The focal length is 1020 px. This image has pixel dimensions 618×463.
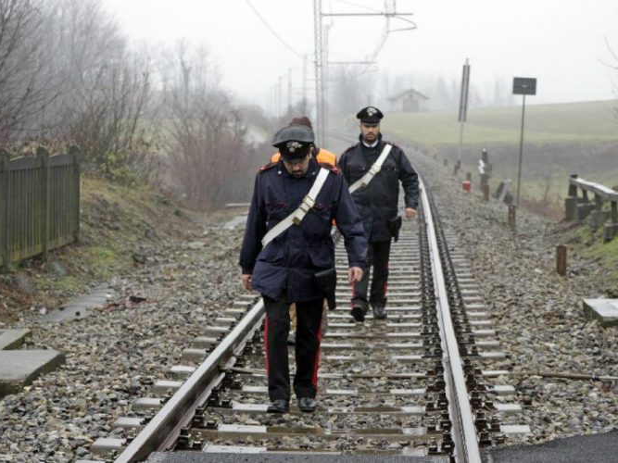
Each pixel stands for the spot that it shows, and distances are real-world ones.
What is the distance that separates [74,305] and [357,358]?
4.61 metres

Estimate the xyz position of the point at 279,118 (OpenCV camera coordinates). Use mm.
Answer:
(-2086, -7918, 71930)

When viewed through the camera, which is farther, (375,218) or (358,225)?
(375,218)

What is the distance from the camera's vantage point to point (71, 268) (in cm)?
1418

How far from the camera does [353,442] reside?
624cm

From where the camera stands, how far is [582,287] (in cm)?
1369

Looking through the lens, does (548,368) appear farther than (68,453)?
Yes

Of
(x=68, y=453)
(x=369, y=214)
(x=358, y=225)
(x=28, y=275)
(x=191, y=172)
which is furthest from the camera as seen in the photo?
(x=191, y=172)

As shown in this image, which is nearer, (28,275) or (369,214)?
(369,214)

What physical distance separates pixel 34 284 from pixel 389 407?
272 inches

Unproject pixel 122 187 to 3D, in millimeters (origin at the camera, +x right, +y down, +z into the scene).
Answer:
(-3838, -907, 21063)

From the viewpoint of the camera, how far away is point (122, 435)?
6355mm

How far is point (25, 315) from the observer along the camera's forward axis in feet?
36.7

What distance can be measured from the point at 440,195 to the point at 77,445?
971 inches

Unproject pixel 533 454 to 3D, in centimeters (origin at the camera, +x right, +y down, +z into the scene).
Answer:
(129, 128, 587)

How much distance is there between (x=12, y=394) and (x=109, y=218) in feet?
34.6

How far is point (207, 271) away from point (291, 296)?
25.8 feet

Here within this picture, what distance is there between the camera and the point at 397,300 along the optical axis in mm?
11731

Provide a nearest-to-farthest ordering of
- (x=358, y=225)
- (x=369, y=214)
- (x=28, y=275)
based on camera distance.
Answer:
(x=358, y=225), (x=369, y=214), (x=28, y=275)

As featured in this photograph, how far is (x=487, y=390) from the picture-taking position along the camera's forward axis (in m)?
7.45

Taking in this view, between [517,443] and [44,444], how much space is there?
9.34 feet

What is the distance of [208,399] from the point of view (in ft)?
23.0

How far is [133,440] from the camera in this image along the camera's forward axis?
579 centimetres
